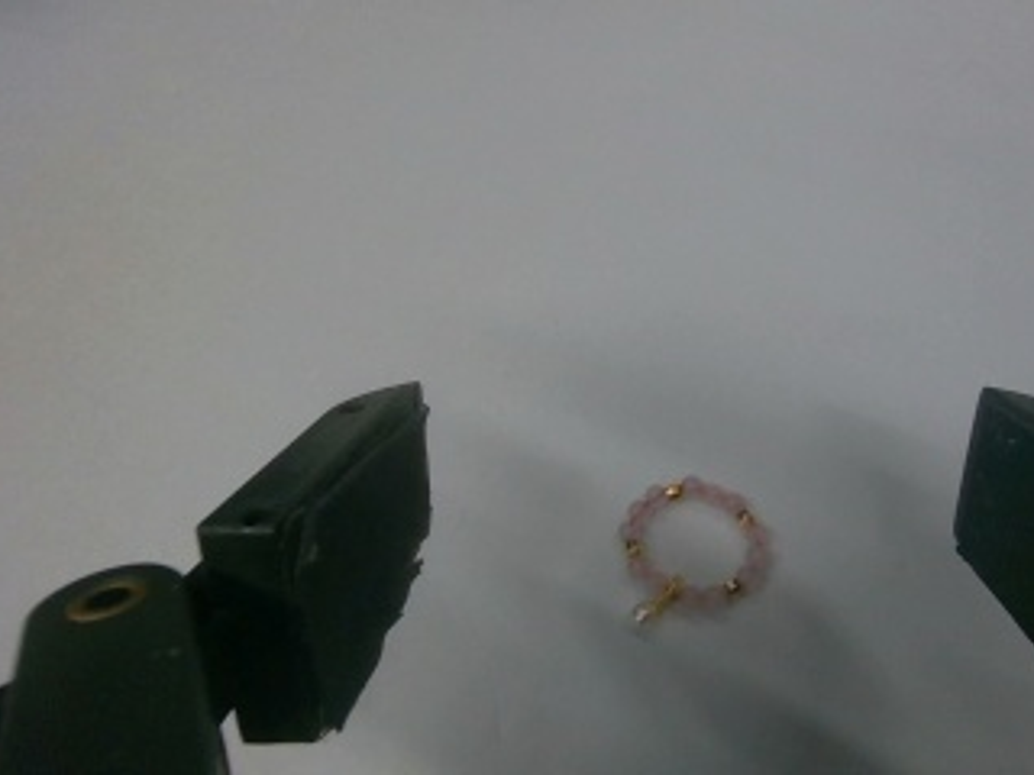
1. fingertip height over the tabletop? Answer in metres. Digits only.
0.034
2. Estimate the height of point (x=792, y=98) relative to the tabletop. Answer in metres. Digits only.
0.000
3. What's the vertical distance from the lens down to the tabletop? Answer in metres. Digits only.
0.133
